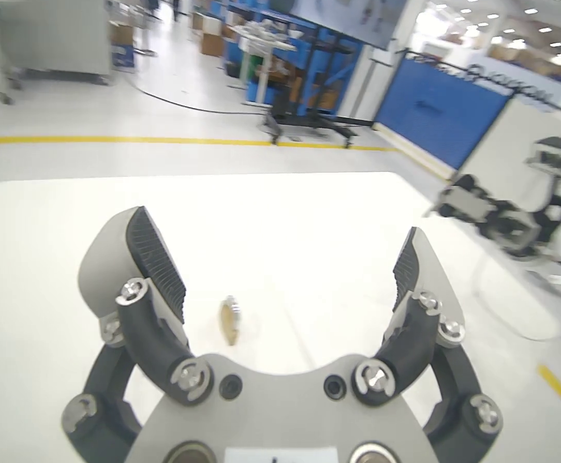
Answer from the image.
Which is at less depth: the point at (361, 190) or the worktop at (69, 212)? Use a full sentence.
Comparing the point at (361, 190) with the worktop at (69, 212), the nearer to the camera is the worktop at (69, 212).
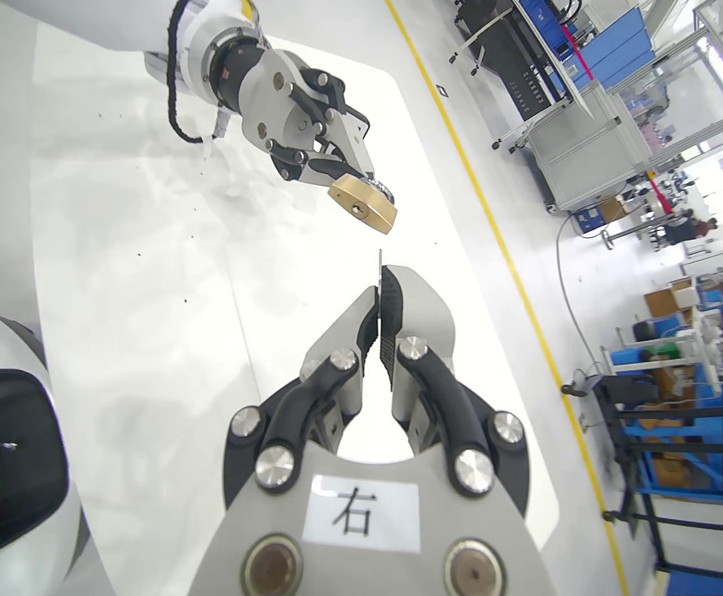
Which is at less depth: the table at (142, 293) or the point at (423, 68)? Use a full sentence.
Comparing the table at (142, 293) with the point at (423, 68), the nearer to the camera is the table at (142, 293).
